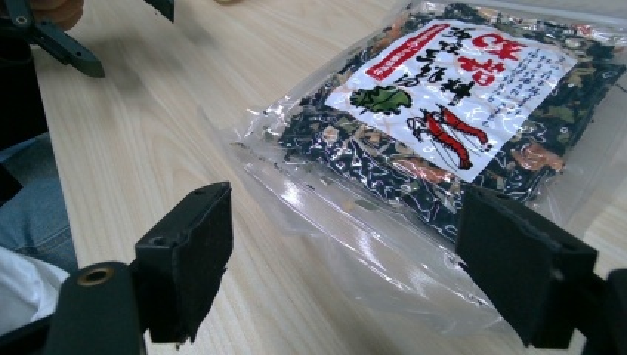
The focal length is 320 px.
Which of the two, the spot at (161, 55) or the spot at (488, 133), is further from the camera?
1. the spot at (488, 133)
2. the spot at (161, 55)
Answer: 2. the spot at (161, 55)
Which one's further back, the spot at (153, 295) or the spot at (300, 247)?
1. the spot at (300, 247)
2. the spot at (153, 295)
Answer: 1. the spot at (300, 247)
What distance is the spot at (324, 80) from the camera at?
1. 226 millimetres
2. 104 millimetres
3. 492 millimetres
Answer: 1. 226 millimetres
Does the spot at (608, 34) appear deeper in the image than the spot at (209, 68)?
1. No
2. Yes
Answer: 1. No
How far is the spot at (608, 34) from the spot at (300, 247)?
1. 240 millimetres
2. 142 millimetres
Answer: 1. 240 millimetres
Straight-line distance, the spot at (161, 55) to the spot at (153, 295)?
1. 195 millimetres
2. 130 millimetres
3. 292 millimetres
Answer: 3. 292 millimetres
